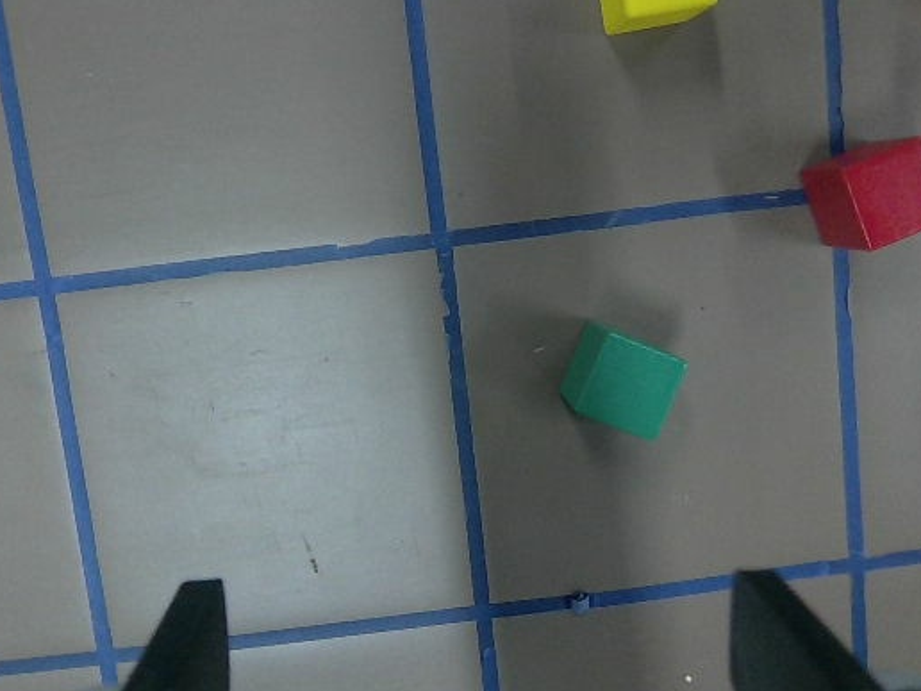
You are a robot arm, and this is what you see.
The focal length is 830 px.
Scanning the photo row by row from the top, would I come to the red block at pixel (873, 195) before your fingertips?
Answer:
yes
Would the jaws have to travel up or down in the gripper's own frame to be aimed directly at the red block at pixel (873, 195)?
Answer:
up
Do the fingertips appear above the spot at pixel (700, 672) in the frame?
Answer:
yes
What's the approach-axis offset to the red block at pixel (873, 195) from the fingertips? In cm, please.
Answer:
roughly 30.2 cm
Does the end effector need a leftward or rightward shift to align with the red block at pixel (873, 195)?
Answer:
right
